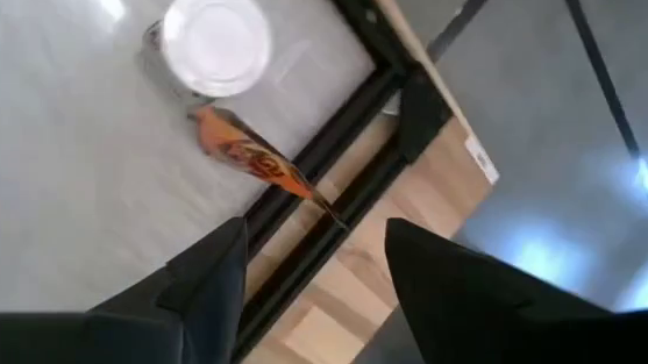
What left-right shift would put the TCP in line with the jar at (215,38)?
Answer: It comes to 0.038 m to the left.
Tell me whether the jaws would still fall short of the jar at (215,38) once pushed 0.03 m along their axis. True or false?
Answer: True
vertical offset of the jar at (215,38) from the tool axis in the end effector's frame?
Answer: The gripper should go 0.052 m up.
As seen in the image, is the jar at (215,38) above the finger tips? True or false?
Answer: True.
